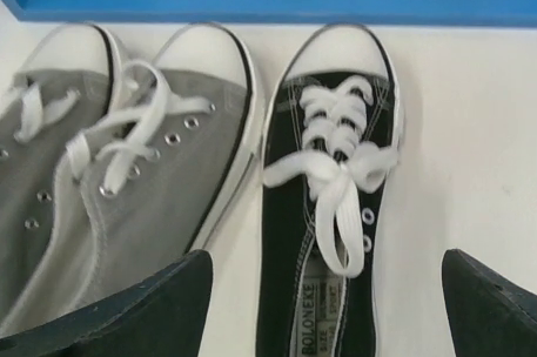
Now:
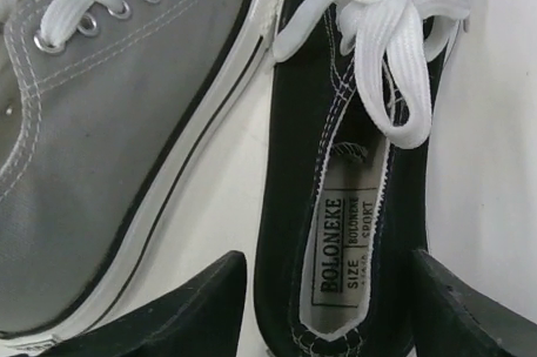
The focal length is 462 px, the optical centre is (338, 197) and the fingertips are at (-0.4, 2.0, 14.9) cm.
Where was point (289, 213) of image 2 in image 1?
[278, 308]
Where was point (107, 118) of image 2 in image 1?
[148, 236]
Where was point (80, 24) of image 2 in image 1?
[128, 173]
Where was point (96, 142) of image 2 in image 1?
[142, 256]
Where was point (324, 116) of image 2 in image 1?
[300, 241]
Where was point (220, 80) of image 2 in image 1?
[223, 193]
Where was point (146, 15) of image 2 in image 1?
[170, 156]
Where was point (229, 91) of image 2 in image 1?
[230, 196]
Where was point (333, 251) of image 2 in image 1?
[309, 324]
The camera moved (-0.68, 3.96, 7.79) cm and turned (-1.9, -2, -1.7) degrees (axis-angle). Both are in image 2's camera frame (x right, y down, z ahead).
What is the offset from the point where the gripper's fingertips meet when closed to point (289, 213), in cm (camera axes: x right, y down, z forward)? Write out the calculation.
Same point in image 1: (278, 308)
Lens distortion: small
Corrected for the turn = (278, 308) rotated by (1.9, 2, 1.7) degrees = (292, 290)
Parallax in y = 290 - 213 = 77 px
Pixels from centre = 290 - 197 = 93 px
Depth = (focal length × move down - pixels from centre × move ahead) / parallax = (462 × 3.96 - 93 × 7.79) / 77 = (1829.52 - 724.47) / 77 = 1105.05 / 77 = 14.4 cm
Right of the camera = (x - centre x) × depth / focal length = (289 - 338) × 14.4 / 462 = -1.5 cm
Down from the camera = (y - centre y) × depth / focal length = (213 - 197) × 14.4 / 462 = 0.5 cm
From the fingertips = (right, down, depth) - fingertips = (-1.5, 0.5, 14.4) - (-0.4, 2.0, 14.9) = (-1.1, -1.5, -0.5) cm
Between the fingers? maybe
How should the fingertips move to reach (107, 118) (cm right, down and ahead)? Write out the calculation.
Same point in image 1: (148, 236)
Lens distortion: small
Corrected for the turn = (148, 236) rotated by (1.9, 2, 1.7) degrees = (166, 215)
Parallax in y = 215 - 118 = 97 px
Pixels from centre = 215 - 197 = 18 px
Depth = (focal length × move down - pixels from centre × move ahead) / parallax = (462 × 3.96 - 18 × 7.79) / 97 = (1829.52 - 140.22) / 97 = 1689.3 / 97 = 17.4 cm
Right of the camera = (x - centre x) × depth / focal length = (107 - 338) × 17.4 / 462 = -8.7 cm
Down from the camera = (y - centre y) × depth / focal length = (118 - 197) × 17.4 / 462 = -3.0 cm
From the fingertips = (right, down, depth) - fingertips = (-8.7, -3.0, 17.4) - (-0.4, 2.0, 14.9) = (-8.3, -5.0, 2.5) cm
Between the fingers? no
